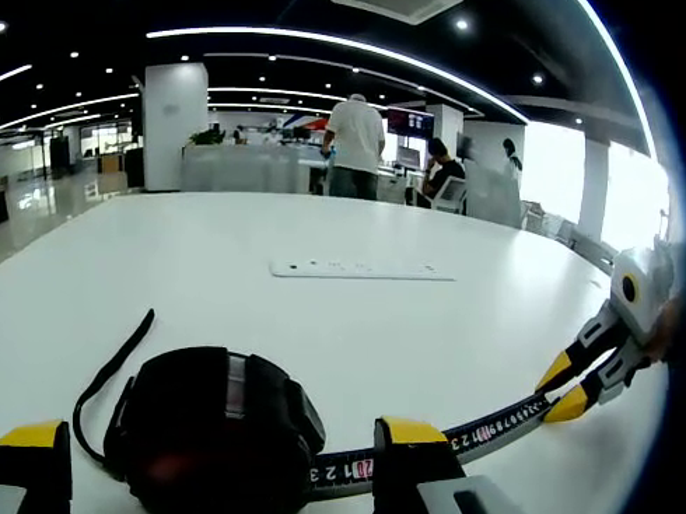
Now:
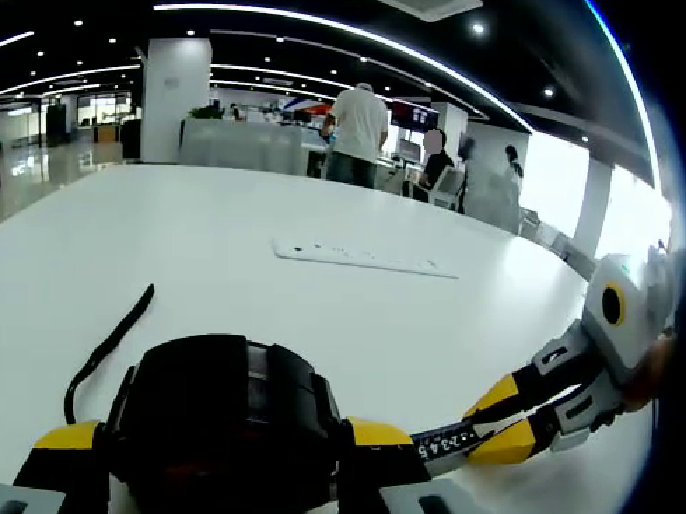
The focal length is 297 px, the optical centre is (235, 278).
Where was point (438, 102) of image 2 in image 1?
[433, 105]
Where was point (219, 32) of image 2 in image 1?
[212, 56]
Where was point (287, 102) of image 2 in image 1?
[286, 120]
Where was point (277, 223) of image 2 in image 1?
[276, 242]
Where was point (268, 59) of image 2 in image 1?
[263, 78]
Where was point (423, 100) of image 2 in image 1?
[418, 104]
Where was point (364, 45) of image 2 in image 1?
[355, 55]
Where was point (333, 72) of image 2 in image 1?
[328, 85]
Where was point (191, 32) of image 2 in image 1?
[185, 58]
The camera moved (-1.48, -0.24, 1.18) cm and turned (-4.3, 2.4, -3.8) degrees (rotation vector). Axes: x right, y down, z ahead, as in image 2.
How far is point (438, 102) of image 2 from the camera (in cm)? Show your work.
Same point in image 1: (433, 105)
Lens distortion: too large to triangulate
Depth by eye: about 444.6 cm
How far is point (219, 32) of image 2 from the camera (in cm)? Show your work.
Same point in image 1: (212, 56)
Lens distortion: too large to triangulate
Depth by eye: about 387.3 cm
